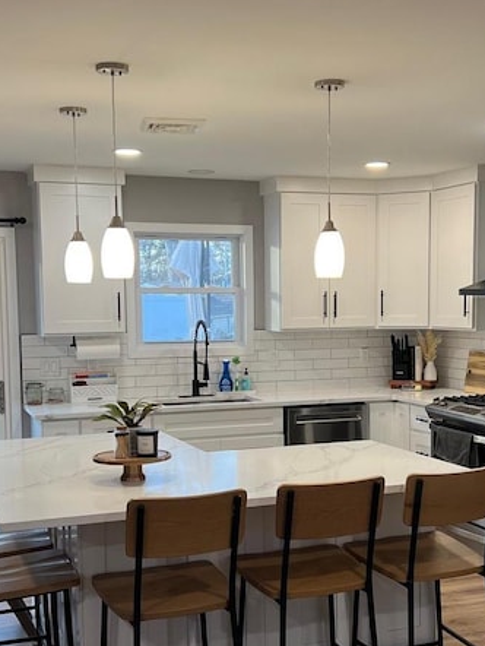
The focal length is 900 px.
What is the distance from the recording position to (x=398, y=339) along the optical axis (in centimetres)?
689

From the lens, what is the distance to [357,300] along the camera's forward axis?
648 centimetres

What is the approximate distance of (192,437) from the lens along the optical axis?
5951 mm

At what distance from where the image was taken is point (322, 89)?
12.1 feet

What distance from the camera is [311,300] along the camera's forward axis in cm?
639

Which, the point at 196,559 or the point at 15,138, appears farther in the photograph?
the point at 15,138

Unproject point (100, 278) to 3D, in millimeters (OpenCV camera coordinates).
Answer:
(-928, -286, 5931)

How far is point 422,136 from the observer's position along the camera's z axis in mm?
4742

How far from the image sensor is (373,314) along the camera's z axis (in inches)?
257

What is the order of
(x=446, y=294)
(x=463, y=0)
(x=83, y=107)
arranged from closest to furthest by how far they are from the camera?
(x=463, y=0) → (x=83, y=107) → (x=446, y=294)

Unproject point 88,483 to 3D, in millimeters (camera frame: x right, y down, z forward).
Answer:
(-603, 629, 3513)

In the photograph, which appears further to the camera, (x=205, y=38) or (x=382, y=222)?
(x=382, y=222)

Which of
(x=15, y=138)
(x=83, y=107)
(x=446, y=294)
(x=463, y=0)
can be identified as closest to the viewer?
(x=463, y=0)

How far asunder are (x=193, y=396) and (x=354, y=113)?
2707 millimetres

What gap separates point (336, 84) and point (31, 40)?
1.19 meters

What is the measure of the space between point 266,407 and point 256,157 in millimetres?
1709

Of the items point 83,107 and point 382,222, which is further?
point 382,222

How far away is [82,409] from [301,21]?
350 centimetres

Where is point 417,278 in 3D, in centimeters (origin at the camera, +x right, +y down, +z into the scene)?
(123, -31, 629)

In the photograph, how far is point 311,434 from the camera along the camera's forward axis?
6.27 metres

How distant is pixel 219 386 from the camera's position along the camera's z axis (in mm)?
6482

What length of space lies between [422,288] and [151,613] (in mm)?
3882

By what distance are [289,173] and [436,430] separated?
6.57ft
